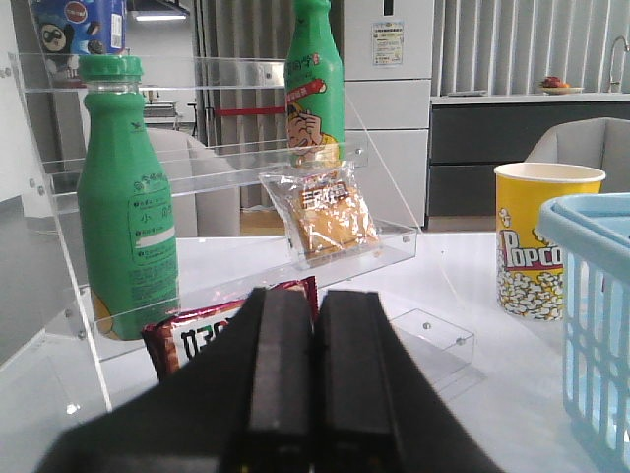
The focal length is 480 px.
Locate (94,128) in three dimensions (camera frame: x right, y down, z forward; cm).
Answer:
(-15.6, -6.1, 34.3)

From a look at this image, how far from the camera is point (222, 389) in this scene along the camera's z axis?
75mm

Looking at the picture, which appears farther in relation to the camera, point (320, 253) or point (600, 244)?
point (320, 253)

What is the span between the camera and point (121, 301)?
35.7 centimetres

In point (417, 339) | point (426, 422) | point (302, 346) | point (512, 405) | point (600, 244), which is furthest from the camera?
point (417, 339)

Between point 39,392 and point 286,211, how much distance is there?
0.300 meters

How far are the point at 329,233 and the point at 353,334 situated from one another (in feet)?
1.296

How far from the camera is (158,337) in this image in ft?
1.085

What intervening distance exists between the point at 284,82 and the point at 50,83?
0.234m

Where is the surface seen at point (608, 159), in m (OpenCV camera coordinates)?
(0.969, -0.183, 1.610)

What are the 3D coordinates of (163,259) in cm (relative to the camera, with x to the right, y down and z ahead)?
(-11.6, 3.4, 36.8)

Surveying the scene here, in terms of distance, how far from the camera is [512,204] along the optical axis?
1.879 ft

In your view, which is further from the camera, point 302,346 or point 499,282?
point 499,282

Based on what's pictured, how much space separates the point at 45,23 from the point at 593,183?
0.576 metres

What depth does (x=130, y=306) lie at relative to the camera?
36.0 cm

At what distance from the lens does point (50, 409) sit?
45.2cm

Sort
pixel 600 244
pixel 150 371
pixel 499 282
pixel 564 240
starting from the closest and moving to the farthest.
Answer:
pixel 600 244
pixel 564 240
pixel 150 371
pixel 499 282

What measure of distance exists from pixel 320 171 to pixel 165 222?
0.663ft

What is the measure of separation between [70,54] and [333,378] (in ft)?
1.482

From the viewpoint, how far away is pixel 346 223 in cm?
50.2

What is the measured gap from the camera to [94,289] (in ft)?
1.193

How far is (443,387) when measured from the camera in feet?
1.545

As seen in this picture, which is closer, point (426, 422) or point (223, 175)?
point (426, 422)
